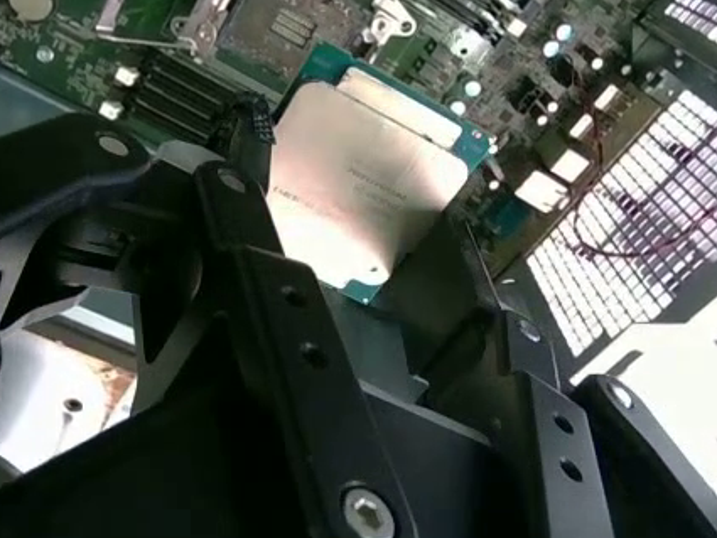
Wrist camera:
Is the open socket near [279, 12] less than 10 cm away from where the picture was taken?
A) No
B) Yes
A
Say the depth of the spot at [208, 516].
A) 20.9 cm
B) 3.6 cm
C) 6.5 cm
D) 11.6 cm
C
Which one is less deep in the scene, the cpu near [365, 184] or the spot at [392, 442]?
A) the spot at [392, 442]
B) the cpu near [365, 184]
A
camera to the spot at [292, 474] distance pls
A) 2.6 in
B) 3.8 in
A
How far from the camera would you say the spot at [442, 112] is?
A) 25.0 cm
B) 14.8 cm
B
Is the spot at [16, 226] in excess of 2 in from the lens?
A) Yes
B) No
A
